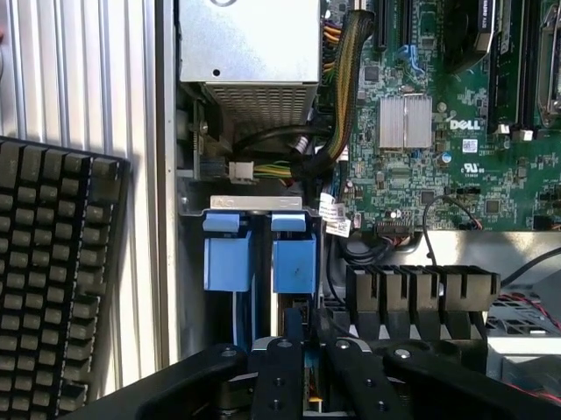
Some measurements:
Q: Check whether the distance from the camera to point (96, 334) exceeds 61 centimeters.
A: No.
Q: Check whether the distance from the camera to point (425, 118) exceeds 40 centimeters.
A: No.
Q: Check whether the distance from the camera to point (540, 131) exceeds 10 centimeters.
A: Yes.
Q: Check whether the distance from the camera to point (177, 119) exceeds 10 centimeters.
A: Yes.
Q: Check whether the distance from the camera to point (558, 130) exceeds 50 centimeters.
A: No.
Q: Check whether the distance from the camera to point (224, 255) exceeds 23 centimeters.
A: No.
